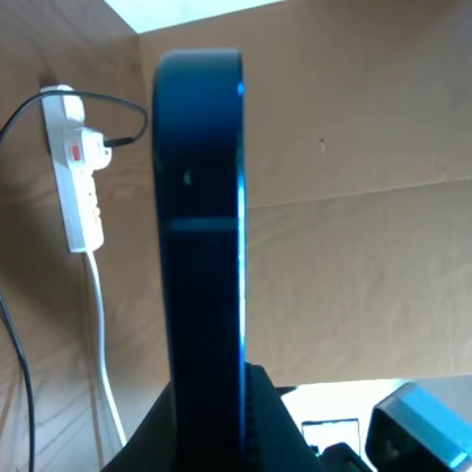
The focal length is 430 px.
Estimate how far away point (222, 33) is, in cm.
89.4
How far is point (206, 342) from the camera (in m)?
0.056
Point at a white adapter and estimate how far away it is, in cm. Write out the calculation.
Pixel: (81, 156)
Edges: (70, 96), (98, 247)
Size in pixels = sqrt((98 - 70)^2 + (247 - 96)^2) = 154 px
Actual size: about 19.3 cm
Depth = focal length * actual size / size in pixels = 430 * 19.3 / 154 = 53.9 cm
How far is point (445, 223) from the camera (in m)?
0.857
